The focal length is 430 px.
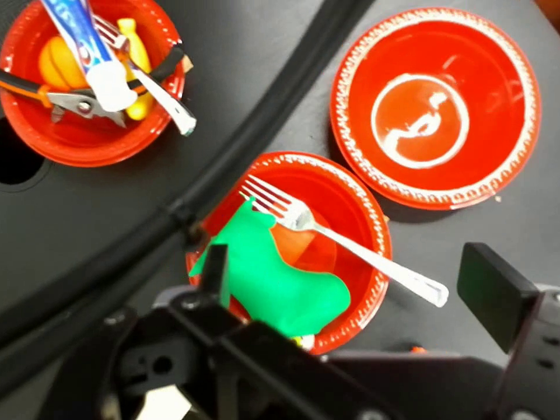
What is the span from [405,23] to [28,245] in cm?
41.3

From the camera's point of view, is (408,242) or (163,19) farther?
(408,242)

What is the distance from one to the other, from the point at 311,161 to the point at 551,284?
0.843 feet

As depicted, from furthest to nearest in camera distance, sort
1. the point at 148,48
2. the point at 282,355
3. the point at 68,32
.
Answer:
1. the point at 148,48
2. the point at 68,32
3. the point at 282,355

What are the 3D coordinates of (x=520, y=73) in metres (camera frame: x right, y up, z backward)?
(0.205, 0.116, -0.375)

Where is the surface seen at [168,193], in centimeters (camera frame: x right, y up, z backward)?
(-11.0, 1.7, -42.0)

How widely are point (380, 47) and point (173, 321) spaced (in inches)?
13.68

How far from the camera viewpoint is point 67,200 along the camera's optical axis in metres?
0.420

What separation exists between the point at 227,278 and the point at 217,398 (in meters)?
0.052

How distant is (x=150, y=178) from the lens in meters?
0.421

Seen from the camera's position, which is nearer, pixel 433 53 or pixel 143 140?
pixel 143 140

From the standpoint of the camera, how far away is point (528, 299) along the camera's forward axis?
0.127 meters

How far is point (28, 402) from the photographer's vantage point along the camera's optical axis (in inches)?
15.96

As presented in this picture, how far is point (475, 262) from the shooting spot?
0.150 meters

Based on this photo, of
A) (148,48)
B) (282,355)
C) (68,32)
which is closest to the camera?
(282,355)

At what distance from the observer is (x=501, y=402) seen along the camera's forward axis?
0.075m

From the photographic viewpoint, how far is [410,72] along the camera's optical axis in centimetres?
42.2

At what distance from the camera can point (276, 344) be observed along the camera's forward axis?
0.299ft

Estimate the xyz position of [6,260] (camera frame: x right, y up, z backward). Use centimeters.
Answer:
(-27.3, -5.0, -41.7)

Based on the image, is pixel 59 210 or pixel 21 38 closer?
pixel 21 38

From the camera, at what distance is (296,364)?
0.280 feet

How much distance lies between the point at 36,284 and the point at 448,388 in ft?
1.409

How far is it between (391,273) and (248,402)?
0.244m
